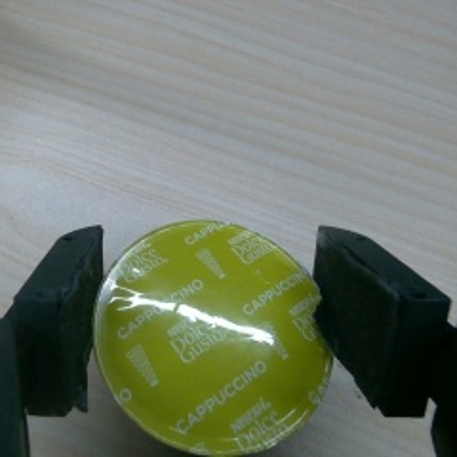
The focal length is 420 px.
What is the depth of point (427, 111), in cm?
18.1
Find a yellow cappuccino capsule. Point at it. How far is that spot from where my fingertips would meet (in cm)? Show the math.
Where the fingertips would meet: at (205, 252), depth ≈ 11.2 cm
Yellow cappuccino capsule: at (216, 358), depth ≈ 7.3 cm
Ahead = object depth − fingertip depth = 7.3 − 11.2 = -3.9 cm
Right of the fingertips ≈ -0.1 cm
Down from the fingertips ≈ 1.7 cm
Distance = √(ahead² + right² + down²) = √((-3.9)² + (-0.1)² + 1.7²) = 4.3 cm
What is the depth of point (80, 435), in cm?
10.9
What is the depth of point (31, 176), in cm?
14.6
